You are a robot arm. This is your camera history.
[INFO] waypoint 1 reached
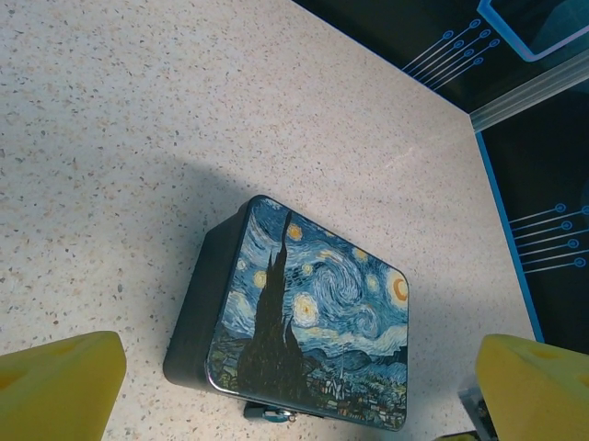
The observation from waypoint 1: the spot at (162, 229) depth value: 28 cm
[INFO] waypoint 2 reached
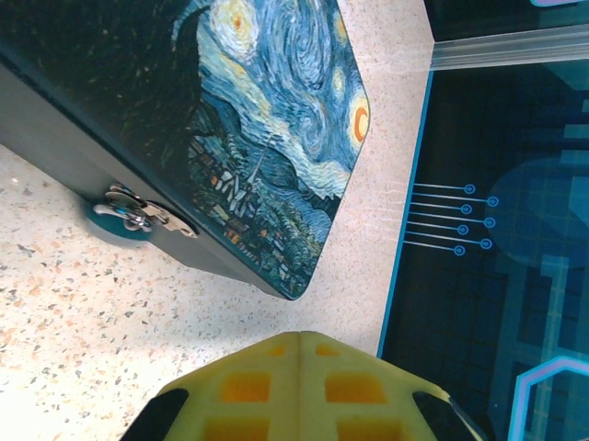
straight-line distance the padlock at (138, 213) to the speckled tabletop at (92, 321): 8 cm
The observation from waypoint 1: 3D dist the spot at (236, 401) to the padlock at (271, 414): 3 cm
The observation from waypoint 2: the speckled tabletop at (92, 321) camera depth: 17 cm
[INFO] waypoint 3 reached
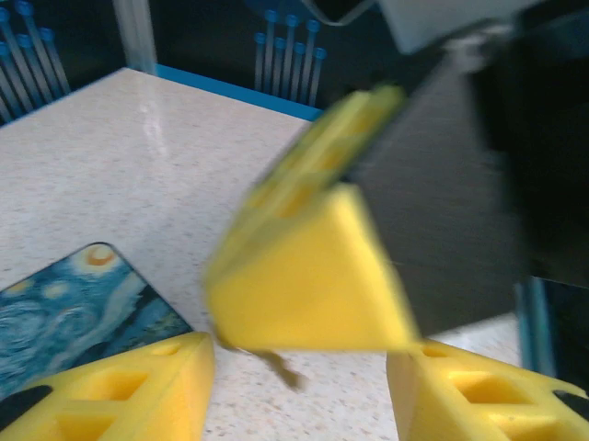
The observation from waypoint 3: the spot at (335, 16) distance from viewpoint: 11 cm
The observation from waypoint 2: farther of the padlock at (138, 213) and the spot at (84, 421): The spot at (84, 421)
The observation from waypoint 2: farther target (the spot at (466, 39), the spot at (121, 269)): The spot at (466, 39)
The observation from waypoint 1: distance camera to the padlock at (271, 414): 25 cm
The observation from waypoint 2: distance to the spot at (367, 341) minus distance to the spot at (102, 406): 36 cm
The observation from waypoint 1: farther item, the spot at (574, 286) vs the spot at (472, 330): The spot at (574, 286)
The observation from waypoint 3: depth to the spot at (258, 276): 7 cm
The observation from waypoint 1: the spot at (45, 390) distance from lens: 7 cm
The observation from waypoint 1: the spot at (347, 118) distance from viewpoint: 49 cm
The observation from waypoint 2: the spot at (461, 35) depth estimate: 64 cm
